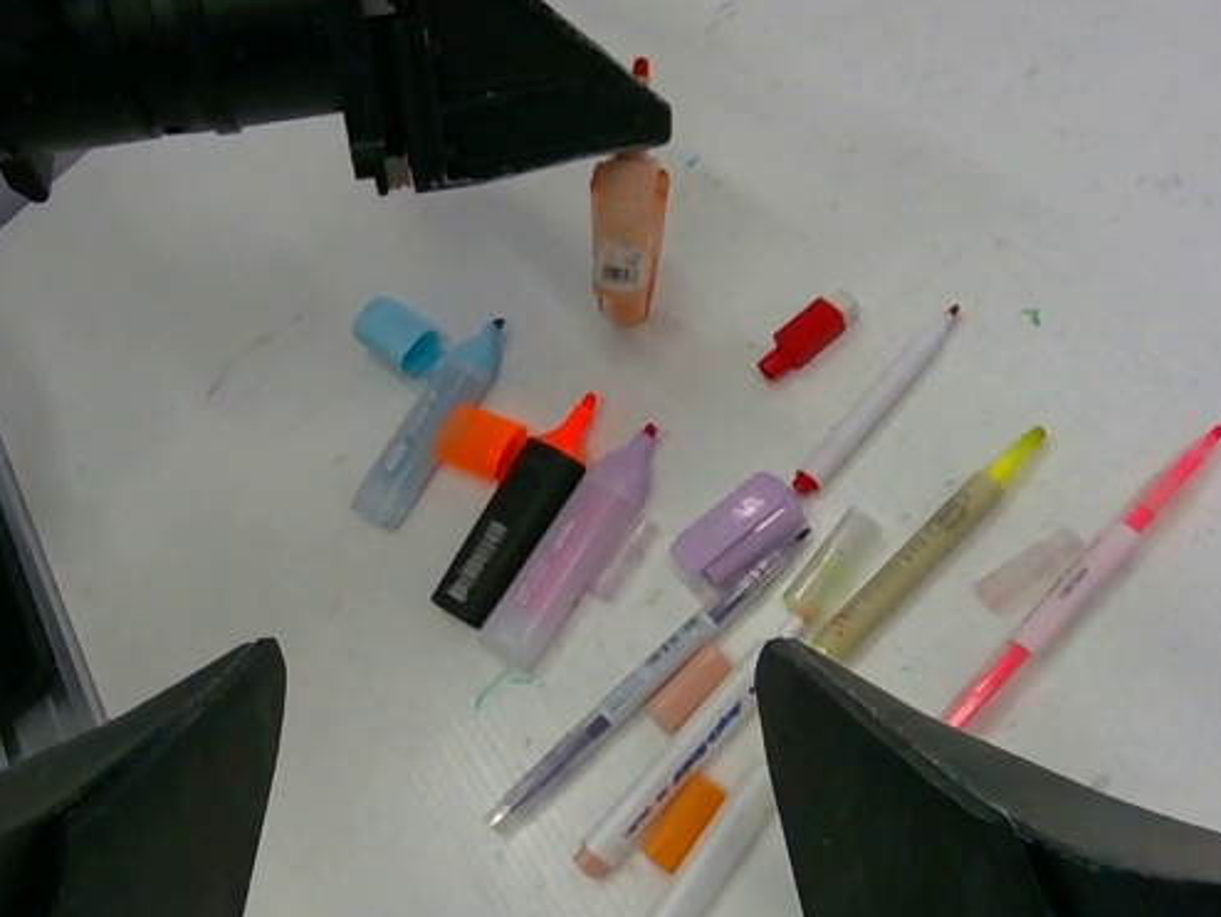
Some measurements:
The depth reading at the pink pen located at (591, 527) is 0.349 meters.
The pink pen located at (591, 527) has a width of 0.025 meters.
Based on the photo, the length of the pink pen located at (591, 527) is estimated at 0.099 meters.
